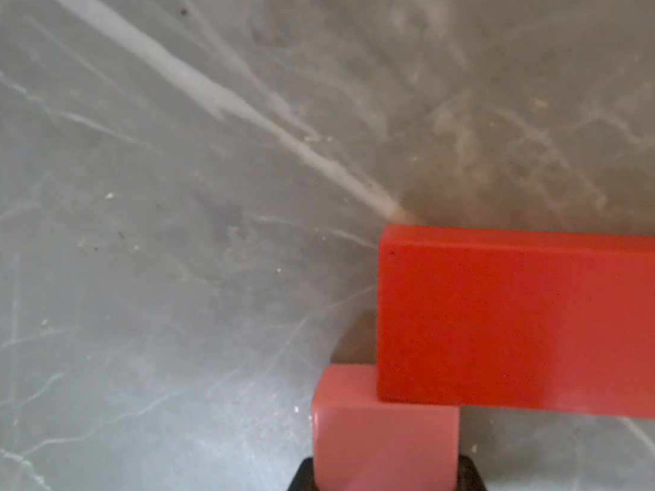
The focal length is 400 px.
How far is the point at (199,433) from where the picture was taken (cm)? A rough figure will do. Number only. 9
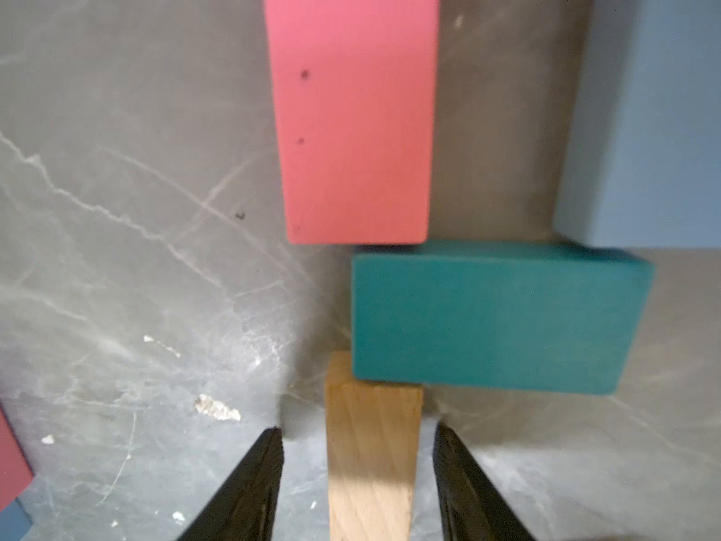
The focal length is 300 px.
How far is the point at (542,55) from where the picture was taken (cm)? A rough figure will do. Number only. 6
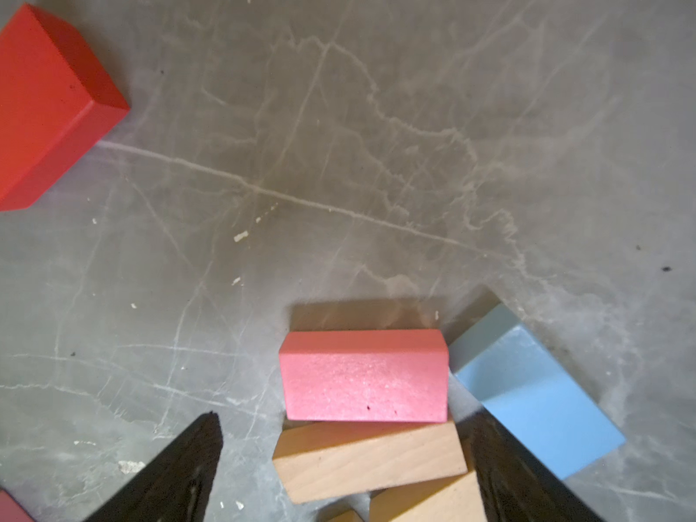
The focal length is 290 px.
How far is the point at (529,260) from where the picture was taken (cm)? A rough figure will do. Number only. 11
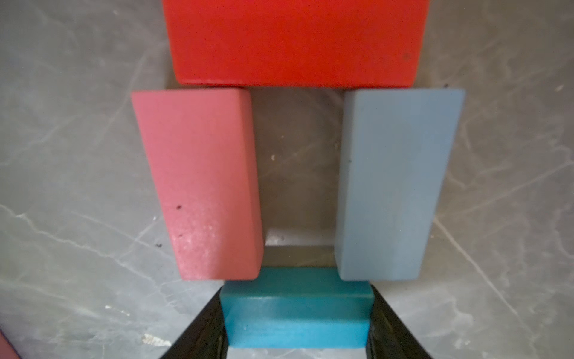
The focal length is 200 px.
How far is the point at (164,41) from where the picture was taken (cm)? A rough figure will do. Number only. 6
